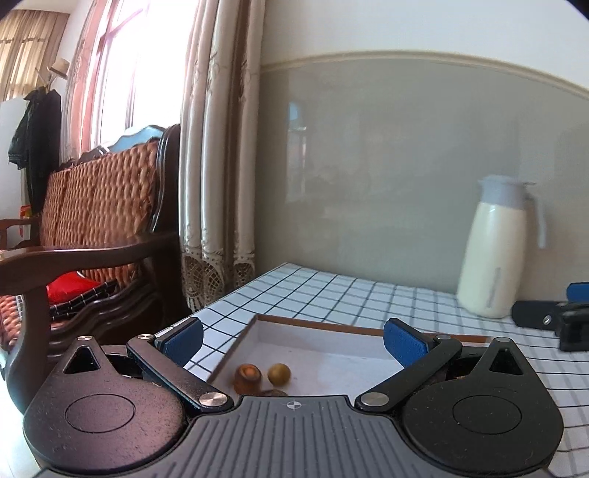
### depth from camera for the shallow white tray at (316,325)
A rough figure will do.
Looks like 34 centimeters.

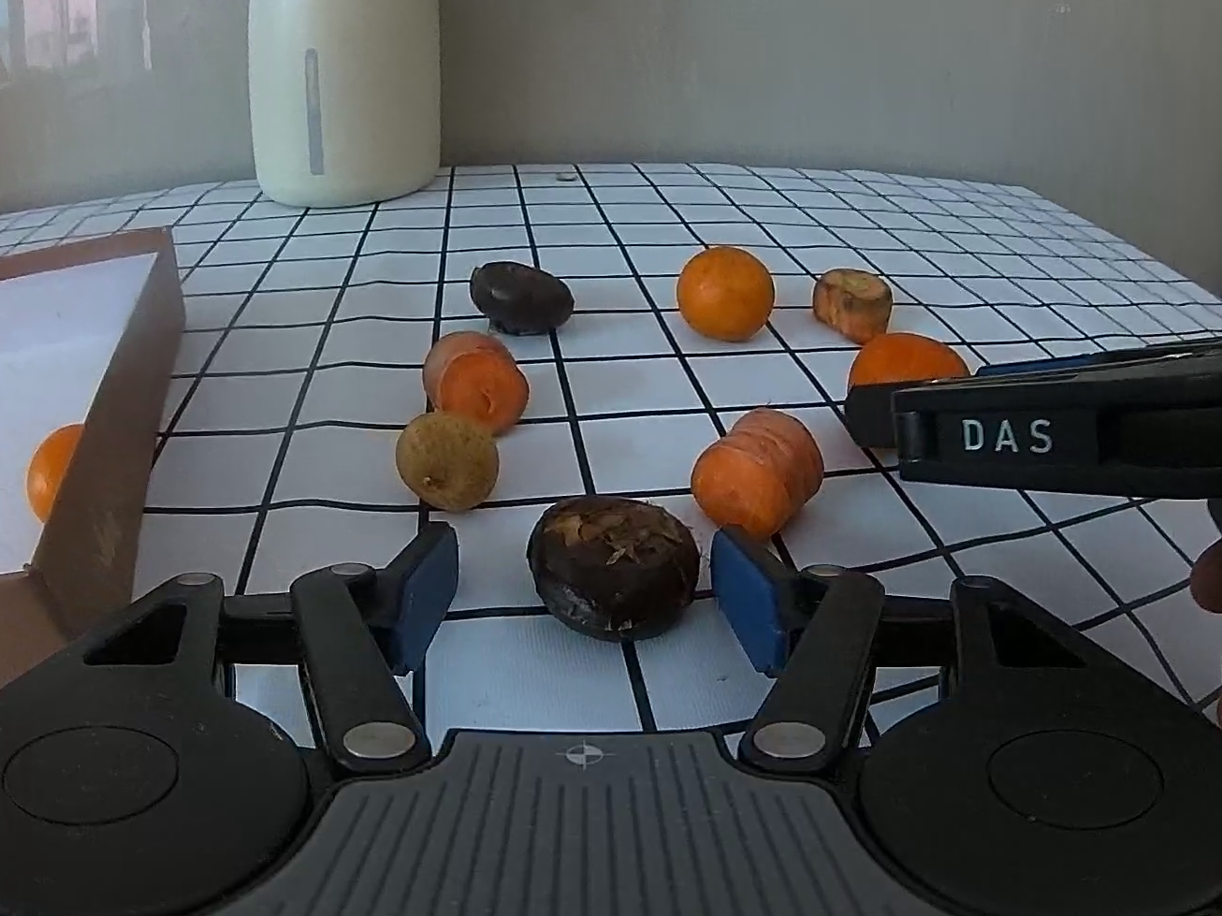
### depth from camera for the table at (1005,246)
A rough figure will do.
Looks like 43 centimeters.

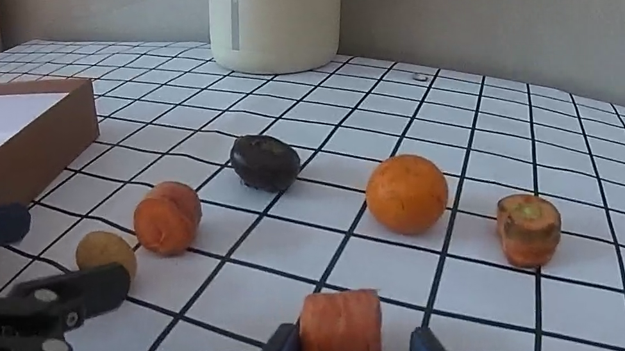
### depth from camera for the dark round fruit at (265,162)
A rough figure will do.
Looks like 25 centimeters.

